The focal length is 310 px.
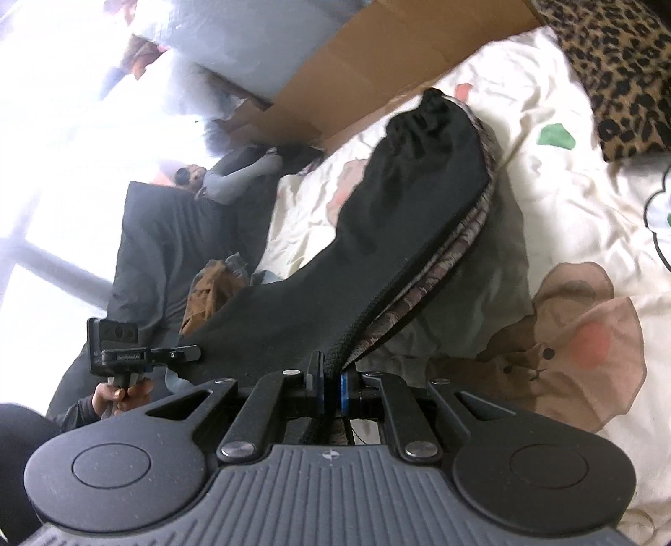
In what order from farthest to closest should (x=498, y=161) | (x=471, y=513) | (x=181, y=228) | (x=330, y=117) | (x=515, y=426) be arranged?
(x=181, y=228)
(x=330, y=117)
(x=498, y=161)
(x=515, y=426)
(x=471, y=513)

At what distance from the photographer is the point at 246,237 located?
871 millimetres

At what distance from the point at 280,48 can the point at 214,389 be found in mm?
859

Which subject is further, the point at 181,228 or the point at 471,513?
the point at 181,228

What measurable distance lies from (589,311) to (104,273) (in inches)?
48.99

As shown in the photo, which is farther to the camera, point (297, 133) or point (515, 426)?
point (297, 133)

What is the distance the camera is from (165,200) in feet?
3.028

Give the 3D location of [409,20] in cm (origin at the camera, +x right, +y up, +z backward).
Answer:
(14.9, 49.9, -42.0)

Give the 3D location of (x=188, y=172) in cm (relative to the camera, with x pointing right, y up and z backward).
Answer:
(-52.2, 40.5, -100.0)

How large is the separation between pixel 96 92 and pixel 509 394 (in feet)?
4.951

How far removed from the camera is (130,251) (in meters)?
0.895

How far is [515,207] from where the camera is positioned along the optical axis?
28.3 cm

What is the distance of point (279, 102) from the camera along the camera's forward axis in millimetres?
809

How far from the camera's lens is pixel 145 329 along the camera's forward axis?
33.51 inches

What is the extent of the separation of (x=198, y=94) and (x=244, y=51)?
0.224 meters

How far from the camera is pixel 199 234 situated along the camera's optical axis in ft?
3.061

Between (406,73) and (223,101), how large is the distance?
0.589 metres

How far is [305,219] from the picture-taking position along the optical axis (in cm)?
69.8

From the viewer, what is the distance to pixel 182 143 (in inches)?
37.51

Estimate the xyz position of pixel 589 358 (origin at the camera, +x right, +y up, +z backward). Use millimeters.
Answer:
(196, -56, -172)

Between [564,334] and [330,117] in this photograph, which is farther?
[330,117]

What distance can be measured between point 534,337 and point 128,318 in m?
1.028

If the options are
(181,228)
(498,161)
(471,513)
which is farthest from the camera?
(181,228)
